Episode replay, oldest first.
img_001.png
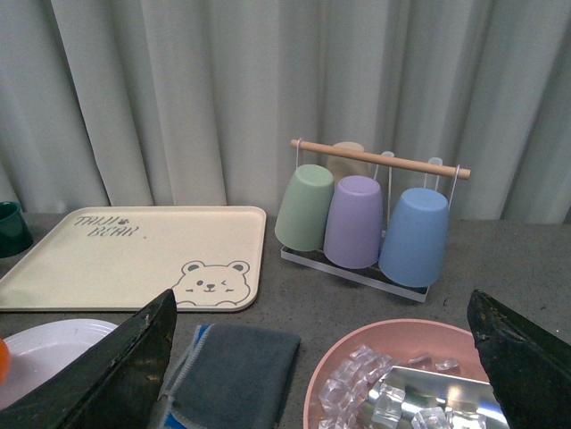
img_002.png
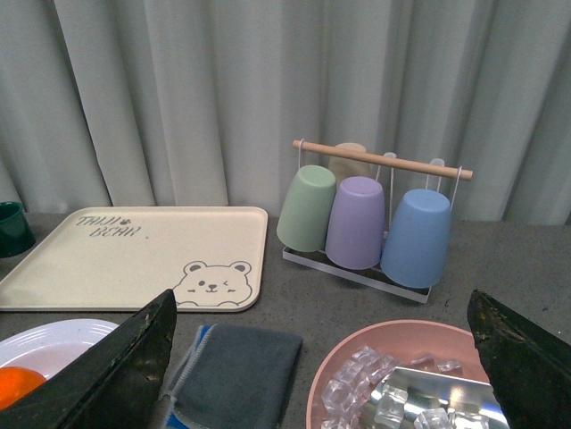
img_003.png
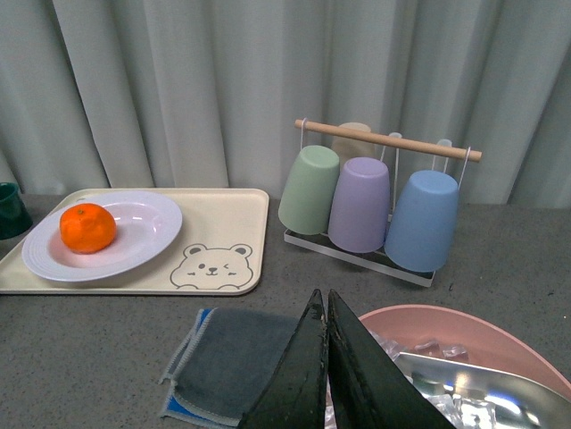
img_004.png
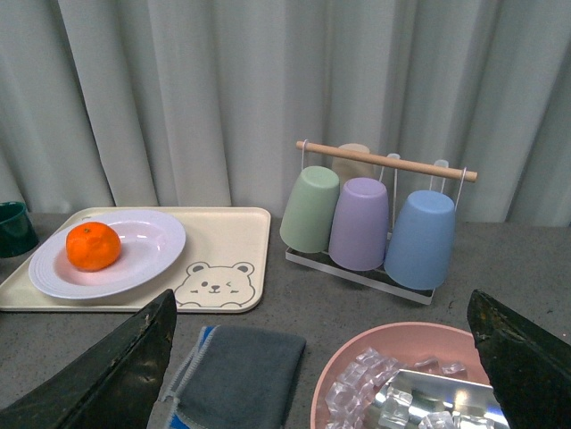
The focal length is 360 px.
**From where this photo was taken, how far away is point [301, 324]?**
About 45.7 cm.

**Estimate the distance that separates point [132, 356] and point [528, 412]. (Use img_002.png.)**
About 8.9 cm.

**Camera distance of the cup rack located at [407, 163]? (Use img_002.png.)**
About 47.4 cm.

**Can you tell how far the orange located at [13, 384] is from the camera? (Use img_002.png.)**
About 32.5 cm.

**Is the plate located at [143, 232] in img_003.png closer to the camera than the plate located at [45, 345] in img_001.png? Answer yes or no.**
No.

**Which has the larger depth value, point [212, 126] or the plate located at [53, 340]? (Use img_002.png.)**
Point [212, 126].

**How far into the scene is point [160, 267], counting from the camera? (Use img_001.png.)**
About 55.5 cm.

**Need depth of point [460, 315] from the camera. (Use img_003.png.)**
About 31.0 cm.

